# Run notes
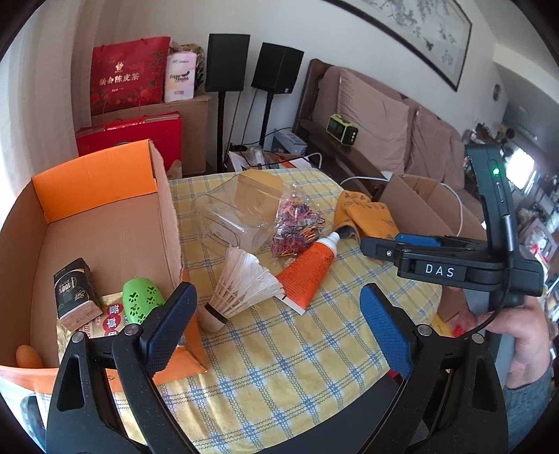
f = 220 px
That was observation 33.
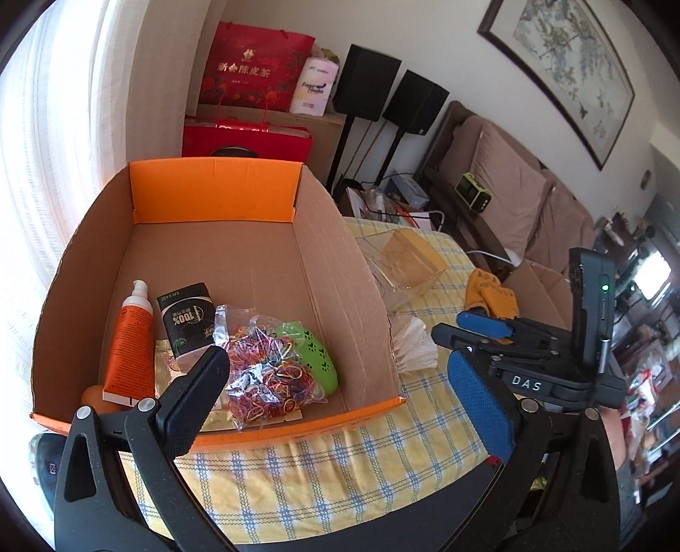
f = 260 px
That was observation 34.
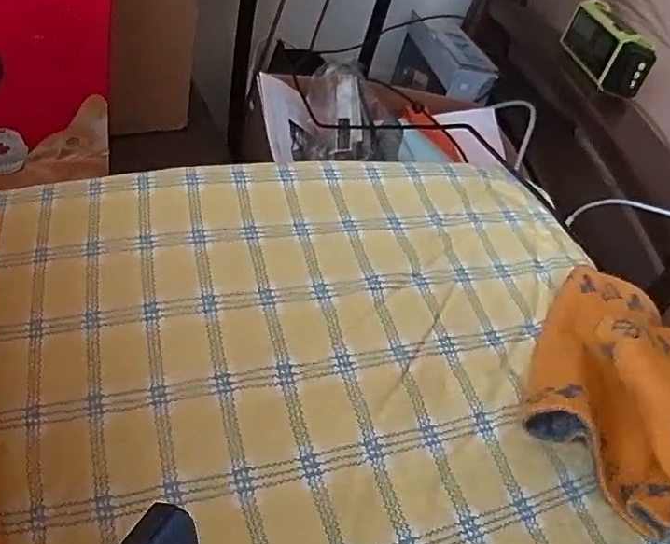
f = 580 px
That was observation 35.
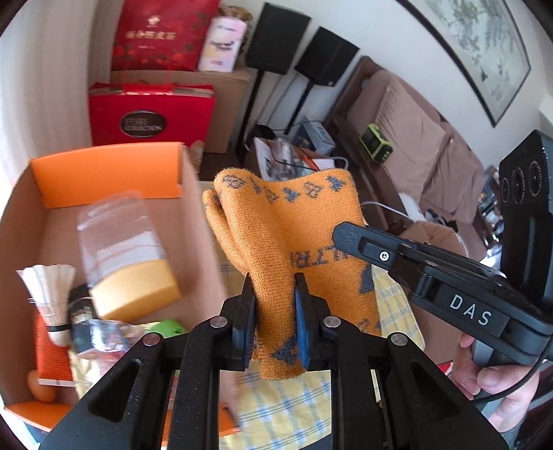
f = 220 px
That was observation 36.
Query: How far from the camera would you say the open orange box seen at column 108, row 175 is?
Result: approximately 0.218 m
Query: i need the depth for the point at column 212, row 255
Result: approximately 0.176 m
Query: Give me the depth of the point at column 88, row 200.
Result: approximately 0.228 m
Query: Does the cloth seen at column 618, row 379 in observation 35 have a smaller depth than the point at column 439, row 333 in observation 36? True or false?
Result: true
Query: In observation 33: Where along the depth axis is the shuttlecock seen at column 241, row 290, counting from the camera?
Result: approximately 0.183 m
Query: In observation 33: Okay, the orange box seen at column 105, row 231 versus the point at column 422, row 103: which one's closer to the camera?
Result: the orange box seen at column 105, row 231
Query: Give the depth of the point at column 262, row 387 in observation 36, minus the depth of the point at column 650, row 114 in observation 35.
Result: -0.564 m
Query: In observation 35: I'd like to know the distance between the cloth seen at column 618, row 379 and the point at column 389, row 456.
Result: approximately 0.111 m
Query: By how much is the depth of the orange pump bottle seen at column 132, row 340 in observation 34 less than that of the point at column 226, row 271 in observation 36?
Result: 0.112 m
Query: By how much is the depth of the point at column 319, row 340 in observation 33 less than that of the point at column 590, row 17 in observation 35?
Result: 0.470 m
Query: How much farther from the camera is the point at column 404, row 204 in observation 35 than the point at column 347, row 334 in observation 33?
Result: 0.156 m
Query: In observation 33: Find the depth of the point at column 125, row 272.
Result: approximately 0.204 m
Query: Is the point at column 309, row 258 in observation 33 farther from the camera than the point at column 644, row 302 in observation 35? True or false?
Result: false
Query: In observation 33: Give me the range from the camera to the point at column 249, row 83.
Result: approximately 0.836 m
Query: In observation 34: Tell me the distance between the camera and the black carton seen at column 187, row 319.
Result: approximately 0.193 m
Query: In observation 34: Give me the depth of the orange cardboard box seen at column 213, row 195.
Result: approximately 0.299 m
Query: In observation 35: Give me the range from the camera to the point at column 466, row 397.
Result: approximately 0.268 m
